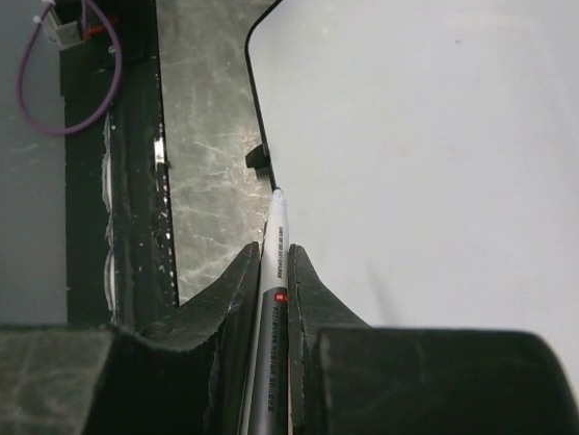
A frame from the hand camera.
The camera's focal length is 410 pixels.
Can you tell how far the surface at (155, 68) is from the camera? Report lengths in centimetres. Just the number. 46.1
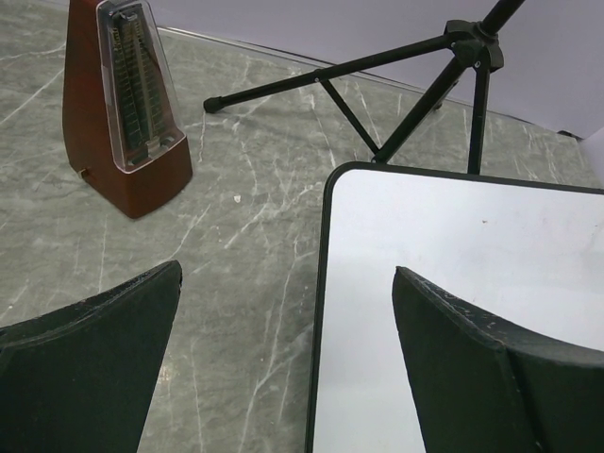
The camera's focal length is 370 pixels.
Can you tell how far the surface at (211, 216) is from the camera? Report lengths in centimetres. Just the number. 42.6
